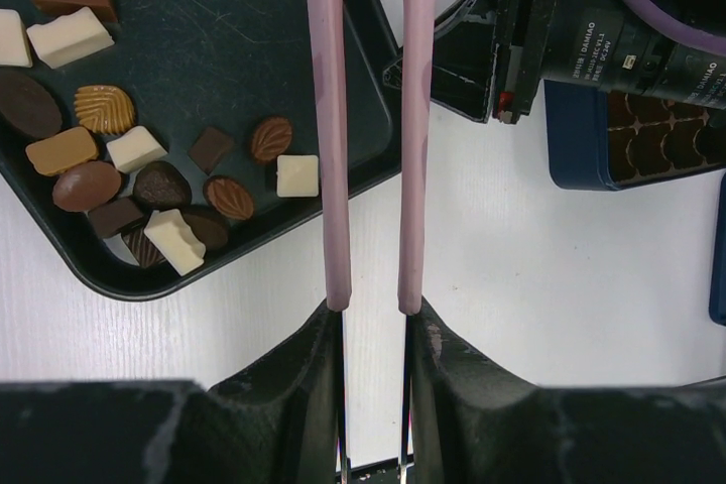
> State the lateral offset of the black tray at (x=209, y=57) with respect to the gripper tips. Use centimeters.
That's 10.5 cm to the left.
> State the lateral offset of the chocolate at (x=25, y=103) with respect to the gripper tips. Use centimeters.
That's 18.5 cm to the left.
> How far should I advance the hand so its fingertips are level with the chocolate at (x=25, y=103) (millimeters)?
Roughly 123 mm.
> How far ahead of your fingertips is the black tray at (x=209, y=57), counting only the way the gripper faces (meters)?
0.184 m.
